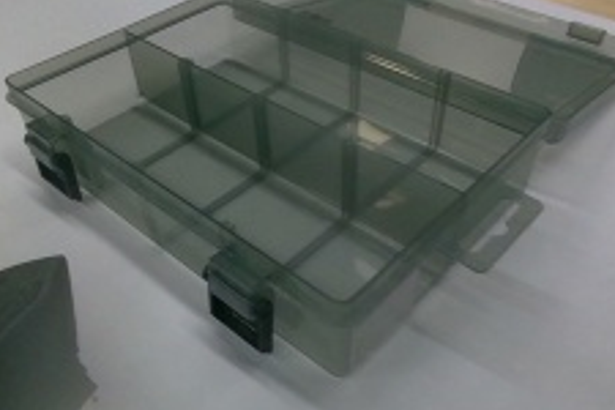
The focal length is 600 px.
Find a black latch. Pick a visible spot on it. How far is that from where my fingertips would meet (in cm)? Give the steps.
Where the fingertips would meet: at (357, 271), depth ~ 11.2 cm
Black latch: at (236, 291), depth ~ 18.5 cm
Ahead = object depth - fingertip depth = 18.5 - 11.2 = 7.3 cm
Right of the fingertips ~ -3.2 cm
Down from the fingertips ~ 1.0 cm
Total distance = sqrt(ahead**2 + right**2 + down**2) = sqrt(7.3**2 + (-3.2)**2 + 1.0**2) = 8.0 cm
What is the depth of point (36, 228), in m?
0.251
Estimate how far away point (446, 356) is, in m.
0.200
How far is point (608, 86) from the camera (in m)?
0.303
